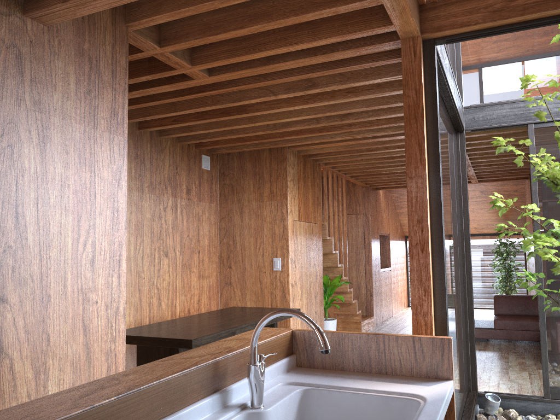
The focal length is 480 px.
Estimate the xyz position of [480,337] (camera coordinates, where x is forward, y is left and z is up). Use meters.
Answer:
(6.43, -2.56, -1.66)

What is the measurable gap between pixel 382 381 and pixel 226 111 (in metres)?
2.75

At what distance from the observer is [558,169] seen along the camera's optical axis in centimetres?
320

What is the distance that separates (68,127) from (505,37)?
12.5 feet

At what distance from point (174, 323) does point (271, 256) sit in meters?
1.60

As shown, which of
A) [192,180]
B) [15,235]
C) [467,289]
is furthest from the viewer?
[192,180]

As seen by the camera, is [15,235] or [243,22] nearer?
[15,235]

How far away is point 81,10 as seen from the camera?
1744 mm

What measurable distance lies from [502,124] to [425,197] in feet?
7.45

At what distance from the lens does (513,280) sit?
951 centimetres

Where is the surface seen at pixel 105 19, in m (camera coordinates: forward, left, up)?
(2.15, 0.81, 0.86)

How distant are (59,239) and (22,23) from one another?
803 millimetres

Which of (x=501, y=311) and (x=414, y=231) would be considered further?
(x=501, y=311)

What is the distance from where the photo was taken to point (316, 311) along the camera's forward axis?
18.2 ft

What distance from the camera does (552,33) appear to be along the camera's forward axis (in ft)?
13.5

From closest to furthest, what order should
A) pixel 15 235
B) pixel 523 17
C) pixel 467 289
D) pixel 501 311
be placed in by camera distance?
pixel 15 235 < pixel 523 17 < pixel 467 289 < pixel 501 311

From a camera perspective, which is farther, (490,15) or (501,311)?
(501,311)

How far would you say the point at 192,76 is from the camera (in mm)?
2930

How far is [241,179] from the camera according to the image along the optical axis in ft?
17.0

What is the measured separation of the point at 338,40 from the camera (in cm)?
248

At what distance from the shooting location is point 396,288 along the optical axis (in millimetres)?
9608

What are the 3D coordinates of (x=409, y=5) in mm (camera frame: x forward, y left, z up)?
(2147, -537, 919)

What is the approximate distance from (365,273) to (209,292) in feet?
13.6
